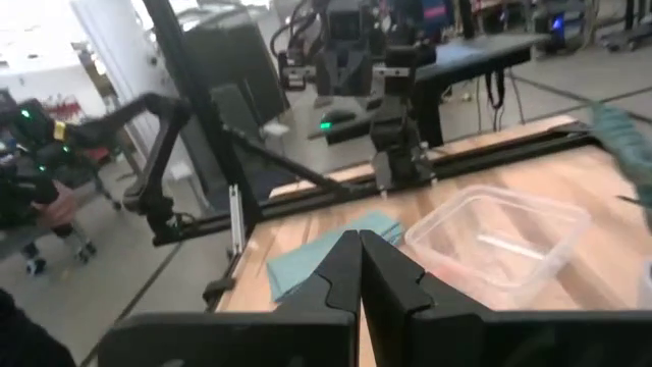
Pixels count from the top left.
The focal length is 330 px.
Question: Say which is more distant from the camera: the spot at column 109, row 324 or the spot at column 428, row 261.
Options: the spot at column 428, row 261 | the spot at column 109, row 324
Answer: the spot at column 109, row 324

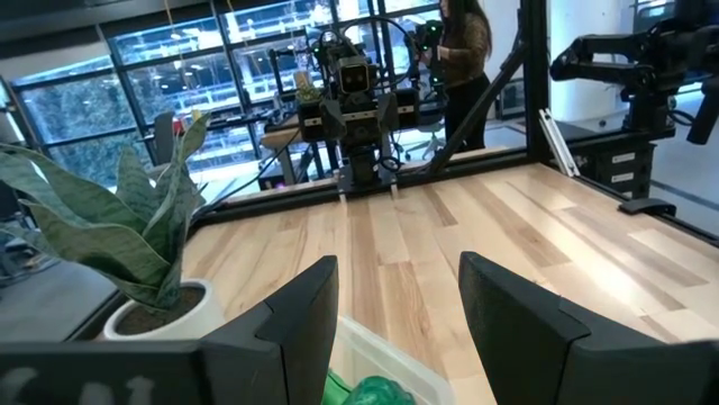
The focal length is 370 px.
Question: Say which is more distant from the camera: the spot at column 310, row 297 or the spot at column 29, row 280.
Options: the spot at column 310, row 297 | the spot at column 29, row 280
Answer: the spot at column 29, row 280

